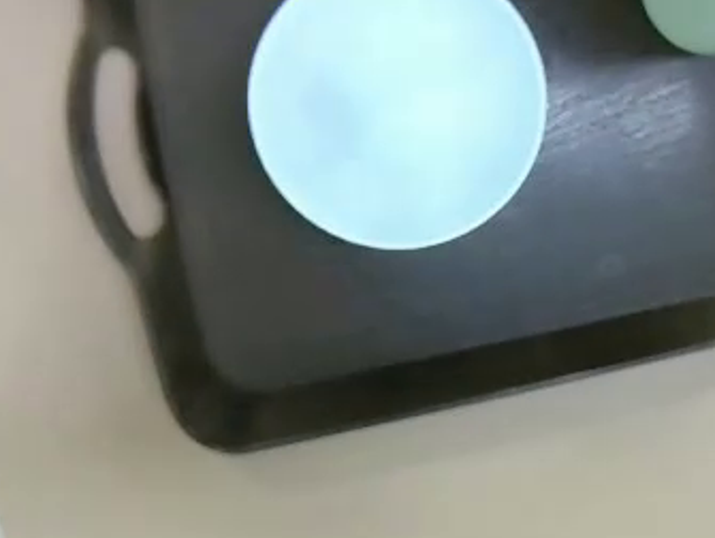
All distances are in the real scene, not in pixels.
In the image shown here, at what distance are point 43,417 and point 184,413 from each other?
0.07 meters

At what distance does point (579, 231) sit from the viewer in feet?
1.24

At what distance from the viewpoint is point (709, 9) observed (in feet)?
0.99

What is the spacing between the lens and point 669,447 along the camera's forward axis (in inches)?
16.47

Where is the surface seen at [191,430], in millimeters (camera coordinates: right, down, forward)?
(-80, 75, 358)

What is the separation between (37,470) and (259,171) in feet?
0.59

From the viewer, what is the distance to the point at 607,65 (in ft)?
1.20

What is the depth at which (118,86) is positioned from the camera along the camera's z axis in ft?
1.08

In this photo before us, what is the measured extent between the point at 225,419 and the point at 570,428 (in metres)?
0.18

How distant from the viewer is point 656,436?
415 mm

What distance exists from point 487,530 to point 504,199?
7.29 inches

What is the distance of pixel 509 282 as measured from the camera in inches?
14.72

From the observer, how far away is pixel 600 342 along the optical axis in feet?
1.27

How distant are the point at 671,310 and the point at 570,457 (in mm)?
99

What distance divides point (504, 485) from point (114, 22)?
0.30m

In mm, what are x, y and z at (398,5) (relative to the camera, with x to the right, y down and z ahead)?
(15, -117, 332)

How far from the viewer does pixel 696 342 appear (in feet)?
1.27

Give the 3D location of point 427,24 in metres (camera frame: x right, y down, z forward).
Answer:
(0.029, -0.109, 0.332)
